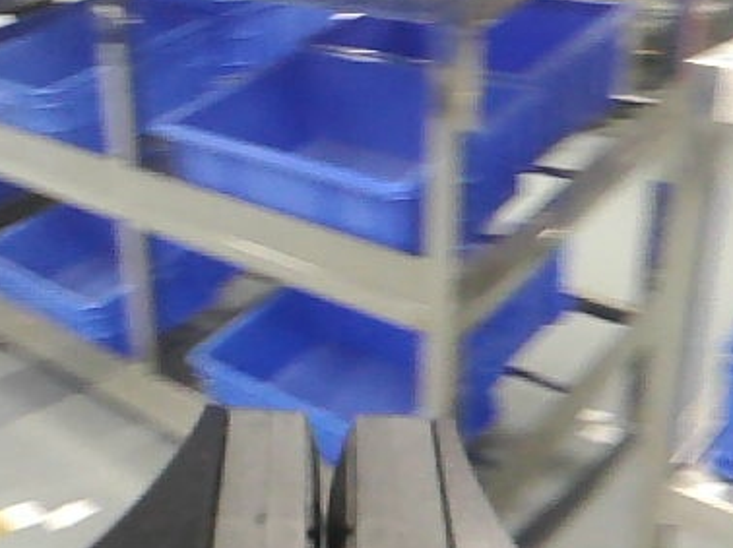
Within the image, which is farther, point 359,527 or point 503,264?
point 503,264

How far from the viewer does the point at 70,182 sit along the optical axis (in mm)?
1663

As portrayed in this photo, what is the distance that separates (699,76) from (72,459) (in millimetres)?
1285

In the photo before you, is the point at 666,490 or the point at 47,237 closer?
the point at 666,490

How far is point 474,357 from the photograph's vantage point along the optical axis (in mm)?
1502

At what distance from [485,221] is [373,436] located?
4.180ft

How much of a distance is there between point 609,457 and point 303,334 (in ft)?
2.040

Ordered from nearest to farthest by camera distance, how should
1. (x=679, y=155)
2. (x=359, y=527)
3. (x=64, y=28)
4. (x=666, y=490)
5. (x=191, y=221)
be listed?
(x=359, y=527) < (x=679, y=155) < (x=666, y=490) < (x=191, y=221) < (x=64, y=28)

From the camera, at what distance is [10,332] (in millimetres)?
1986

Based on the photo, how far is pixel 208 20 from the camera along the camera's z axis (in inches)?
70.47

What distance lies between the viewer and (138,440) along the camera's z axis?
1.823 m

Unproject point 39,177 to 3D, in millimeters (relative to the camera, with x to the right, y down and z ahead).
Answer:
(-594, -176, 1724)

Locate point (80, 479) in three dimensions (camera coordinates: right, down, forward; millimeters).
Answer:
(-511, 368, 1704)

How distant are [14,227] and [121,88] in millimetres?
648

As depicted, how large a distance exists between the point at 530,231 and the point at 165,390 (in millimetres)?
706

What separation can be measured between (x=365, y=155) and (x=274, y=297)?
0.297 metres

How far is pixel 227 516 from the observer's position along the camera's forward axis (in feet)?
0.293

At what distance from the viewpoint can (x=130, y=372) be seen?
1.728 metres

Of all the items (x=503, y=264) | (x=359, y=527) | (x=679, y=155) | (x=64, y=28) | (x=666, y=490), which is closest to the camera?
(x=359, y=527)

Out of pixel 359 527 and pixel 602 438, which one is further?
pixel 602 438

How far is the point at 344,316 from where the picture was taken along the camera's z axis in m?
1.742

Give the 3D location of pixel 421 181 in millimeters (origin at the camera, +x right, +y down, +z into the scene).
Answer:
(67, -114, 1190)

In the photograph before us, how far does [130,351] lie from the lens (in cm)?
174.1
